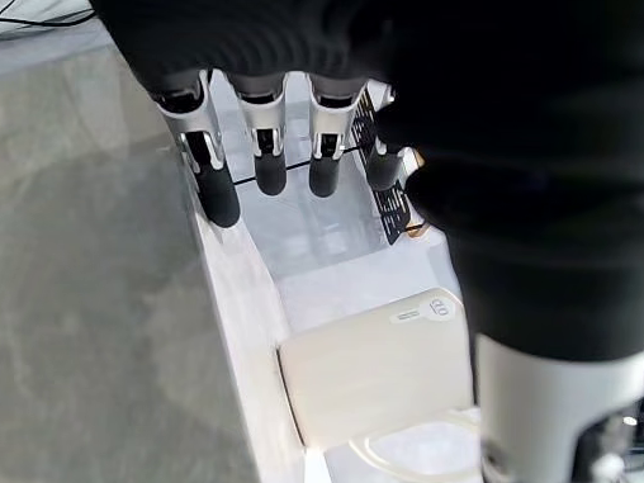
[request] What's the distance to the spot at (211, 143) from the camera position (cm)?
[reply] Depth: 11.6 cm.
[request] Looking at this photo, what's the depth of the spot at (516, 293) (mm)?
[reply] Estimated at 64 mm.
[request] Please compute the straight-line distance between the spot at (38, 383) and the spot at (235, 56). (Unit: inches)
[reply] I'd say 4.5 in.
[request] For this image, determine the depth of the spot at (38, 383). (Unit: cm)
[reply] The spot at (38, 383) sits about 11.8 cm away.
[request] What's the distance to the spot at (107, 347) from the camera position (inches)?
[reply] It's 4.7 in away.
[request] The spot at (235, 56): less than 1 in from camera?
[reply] no
